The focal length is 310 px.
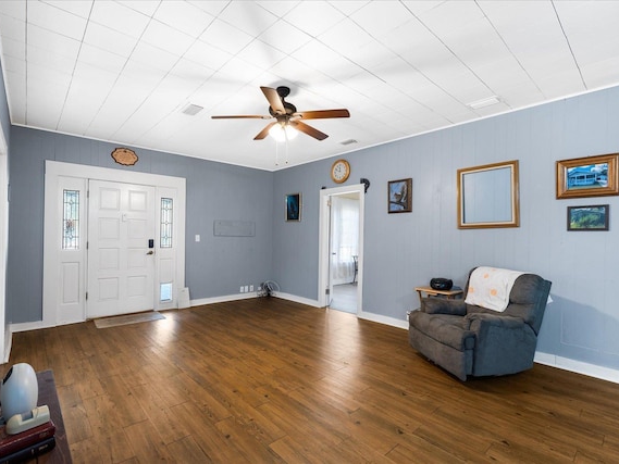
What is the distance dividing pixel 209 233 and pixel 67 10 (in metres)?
4.25

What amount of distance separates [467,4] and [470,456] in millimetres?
2792

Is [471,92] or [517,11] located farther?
[471,92]

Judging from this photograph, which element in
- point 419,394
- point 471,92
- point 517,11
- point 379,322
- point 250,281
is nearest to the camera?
point 517,11

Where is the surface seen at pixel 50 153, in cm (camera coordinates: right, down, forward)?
(-367, -111, 443)

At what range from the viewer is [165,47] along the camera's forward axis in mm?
2434

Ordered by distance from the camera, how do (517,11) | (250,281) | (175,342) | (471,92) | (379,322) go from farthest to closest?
(250,281), (379,322), (175,342), (471,92), (517,11)

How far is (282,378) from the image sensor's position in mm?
2914

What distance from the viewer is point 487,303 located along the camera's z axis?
3360 millimetres

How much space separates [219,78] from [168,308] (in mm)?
4089

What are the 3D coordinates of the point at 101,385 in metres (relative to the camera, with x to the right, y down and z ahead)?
(-1.82, 1.35, 2.74)

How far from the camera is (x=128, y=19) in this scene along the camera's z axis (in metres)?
2.13

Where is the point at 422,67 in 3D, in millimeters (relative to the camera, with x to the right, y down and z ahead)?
(973, -1413, 2705)

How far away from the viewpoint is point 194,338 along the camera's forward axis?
3980 mm

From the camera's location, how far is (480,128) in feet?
12.7

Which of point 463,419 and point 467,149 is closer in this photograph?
point 463,419

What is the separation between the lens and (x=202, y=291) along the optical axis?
231 inches

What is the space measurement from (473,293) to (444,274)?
0.63m

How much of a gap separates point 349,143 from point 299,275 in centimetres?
274

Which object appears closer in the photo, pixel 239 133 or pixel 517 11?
pixel 517 11

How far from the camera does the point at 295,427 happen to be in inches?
86.0

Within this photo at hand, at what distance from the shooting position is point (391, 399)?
2.57 metres

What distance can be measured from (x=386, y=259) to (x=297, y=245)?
6.88ft
